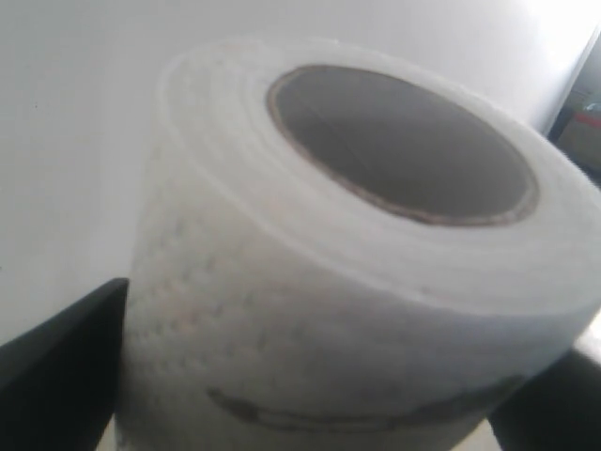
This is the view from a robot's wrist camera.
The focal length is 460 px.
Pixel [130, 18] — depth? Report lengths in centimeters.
39.3 centimeters
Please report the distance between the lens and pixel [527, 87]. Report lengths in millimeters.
1552 millimeters
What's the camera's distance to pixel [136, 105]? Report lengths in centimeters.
44.0 centimeters
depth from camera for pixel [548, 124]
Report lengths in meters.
2.320 meters
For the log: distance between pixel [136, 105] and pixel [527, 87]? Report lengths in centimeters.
146.9 centimeters
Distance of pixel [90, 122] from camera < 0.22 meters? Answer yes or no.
no
